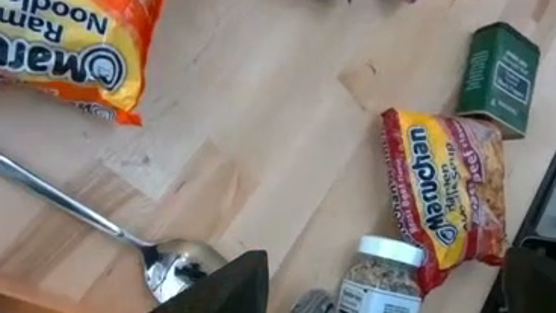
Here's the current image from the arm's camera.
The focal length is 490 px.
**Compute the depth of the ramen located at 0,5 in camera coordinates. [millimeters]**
220 millimeters

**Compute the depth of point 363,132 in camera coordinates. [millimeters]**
353 millimeters

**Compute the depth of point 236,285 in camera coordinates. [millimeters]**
86 millimeters

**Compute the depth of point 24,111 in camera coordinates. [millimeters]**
265 millimeters

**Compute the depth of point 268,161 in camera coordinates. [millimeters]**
320 millimeters

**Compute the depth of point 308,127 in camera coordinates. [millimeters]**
335 millimeters

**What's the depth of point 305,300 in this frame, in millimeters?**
321 millimeters

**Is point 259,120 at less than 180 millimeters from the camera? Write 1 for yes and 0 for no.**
0

